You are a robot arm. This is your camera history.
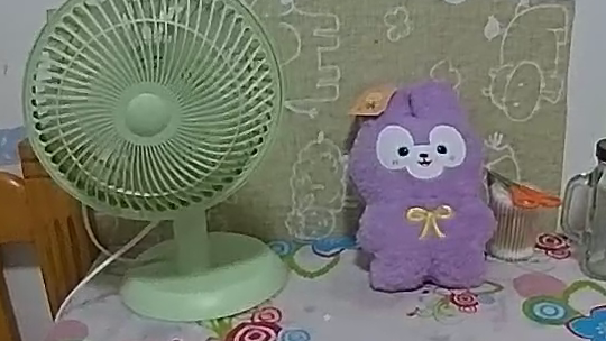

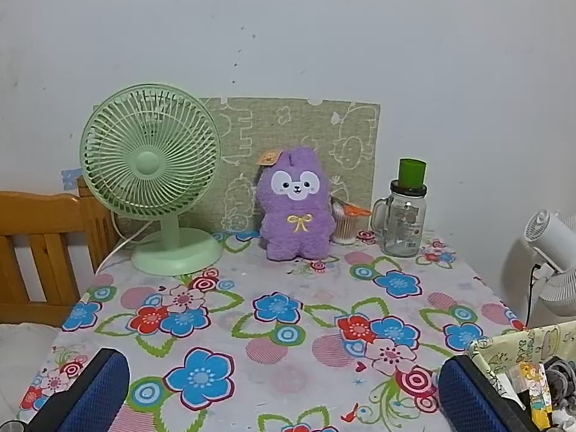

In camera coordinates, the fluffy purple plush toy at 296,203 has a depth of 0.68 m.
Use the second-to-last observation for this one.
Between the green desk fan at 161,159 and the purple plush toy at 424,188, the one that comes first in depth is the green desk fan.
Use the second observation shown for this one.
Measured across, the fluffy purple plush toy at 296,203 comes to 0.14 m.
